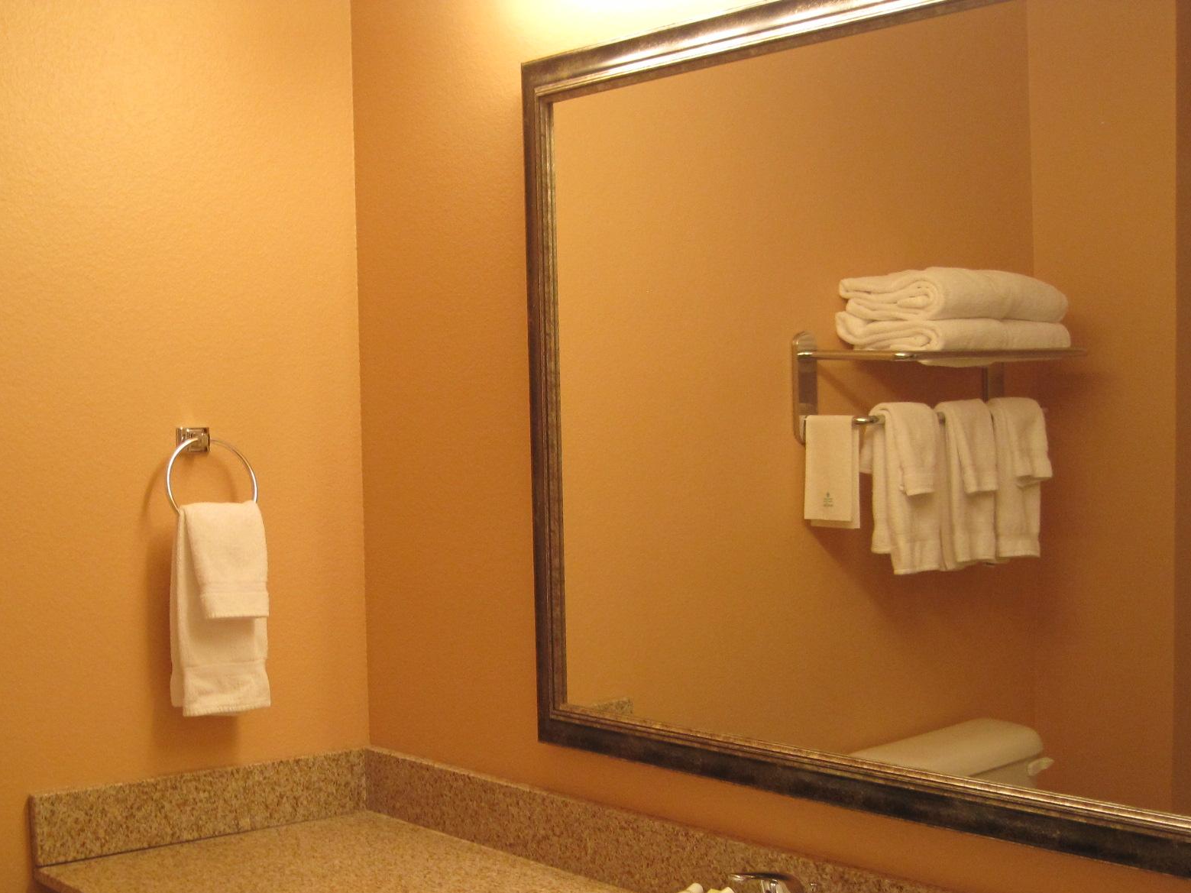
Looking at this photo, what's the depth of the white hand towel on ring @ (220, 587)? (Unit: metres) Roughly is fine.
The white hand towel on ring @ (220, 587) sits about 3.25 metres away.
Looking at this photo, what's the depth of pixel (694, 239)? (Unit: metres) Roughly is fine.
Pixel (694, 239) sits about 2.92 metres away.
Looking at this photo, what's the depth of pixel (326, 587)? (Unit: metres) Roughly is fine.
Pixel (326, 587) sits about 3.52 metres away.
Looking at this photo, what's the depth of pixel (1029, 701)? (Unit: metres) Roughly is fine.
Pixel (1029, 701) sits about 2.56 metres away.
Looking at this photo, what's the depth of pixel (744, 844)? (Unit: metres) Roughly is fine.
Pixel (744, 844) sits about 2.91 metres away.
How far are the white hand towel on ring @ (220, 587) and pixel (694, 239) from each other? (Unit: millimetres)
About 841 millimetres apart.
